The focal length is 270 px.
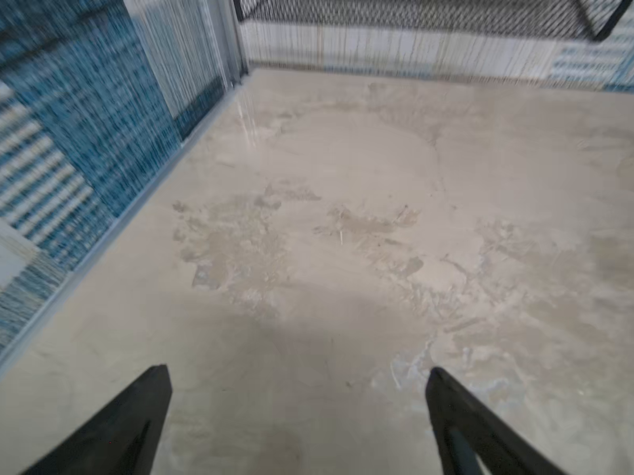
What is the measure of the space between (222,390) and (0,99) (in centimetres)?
25.1

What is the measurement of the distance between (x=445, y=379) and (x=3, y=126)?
313 millimetres

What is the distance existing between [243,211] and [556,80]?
43.8 centimetres

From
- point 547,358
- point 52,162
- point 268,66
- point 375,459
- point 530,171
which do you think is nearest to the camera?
point 375,459

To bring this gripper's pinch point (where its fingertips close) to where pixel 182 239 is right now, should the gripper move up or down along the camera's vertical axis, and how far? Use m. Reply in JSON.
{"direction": "up", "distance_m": 0.047}

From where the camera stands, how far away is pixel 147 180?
0.32 meters

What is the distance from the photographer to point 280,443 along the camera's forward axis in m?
0.14

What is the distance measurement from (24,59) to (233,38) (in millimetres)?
283

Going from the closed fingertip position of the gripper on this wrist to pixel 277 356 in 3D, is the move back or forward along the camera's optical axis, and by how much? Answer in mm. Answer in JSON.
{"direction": "forward", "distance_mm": 72}

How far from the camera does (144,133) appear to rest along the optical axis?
306mm

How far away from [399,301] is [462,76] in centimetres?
32.8

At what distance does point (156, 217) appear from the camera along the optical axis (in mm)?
232

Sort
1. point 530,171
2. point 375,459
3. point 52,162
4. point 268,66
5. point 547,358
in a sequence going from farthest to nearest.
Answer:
point 268,66 → point 530,171 → point 52,162 → point 547,358 → point 375,459

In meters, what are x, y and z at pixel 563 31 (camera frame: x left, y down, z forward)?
(-0.205, -0.161, 0.235)

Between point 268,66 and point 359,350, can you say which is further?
point 268,66

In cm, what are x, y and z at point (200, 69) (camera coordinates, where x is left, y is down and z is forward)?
(17.5, -23.4, 37.8)

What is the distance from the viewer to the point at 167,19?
0.30 m

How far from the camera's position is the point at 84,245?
0.26m

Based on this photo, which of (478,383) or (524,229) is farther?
(524,229)

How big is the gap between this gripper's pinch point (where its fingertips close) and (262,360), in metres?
0.08

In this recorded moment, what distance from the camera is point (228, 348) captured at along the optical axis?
0.17 meters

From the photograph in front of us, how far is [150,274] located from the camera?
199 millimetres

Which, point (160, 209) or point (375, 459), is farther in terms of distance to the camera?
point (160, 209)

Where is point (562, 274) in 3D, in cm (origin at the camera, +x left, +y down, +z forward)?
(-16.8, 2.4, 19.9)

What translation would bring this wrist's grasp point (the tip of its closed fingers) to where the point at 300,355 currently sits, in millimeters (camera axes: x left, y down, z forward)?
(3, 20, 73)

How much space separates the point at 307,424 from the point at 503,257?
0.570 ft

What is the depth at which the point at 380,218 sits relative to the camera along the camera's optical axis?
0.23 meters
